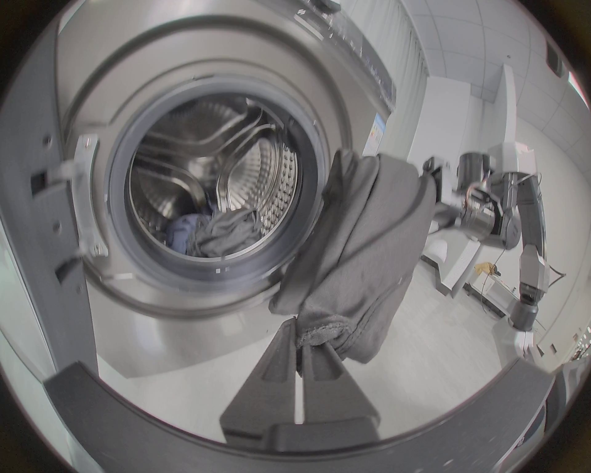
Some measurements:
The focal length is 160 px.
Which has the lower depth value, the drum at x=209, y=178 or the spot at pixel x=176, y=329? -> The spot at pixel x=176, y=329
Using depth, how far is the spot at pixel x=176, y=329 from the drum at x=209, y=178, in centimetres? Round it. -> 38 centimeters
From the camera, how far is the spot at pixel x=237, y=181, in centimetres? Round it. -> 47 centimeters
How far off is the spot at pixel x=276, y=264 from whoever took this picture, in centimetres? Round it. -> 32 centimeters
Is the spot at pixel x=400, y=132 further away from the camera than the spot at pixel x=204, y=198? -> Yes
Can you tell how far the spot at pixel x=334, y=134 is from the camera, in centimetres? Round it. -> 24 centimeters
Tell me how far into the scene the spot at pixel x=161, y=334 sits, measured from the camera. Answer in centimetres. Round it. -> 21 centimeters
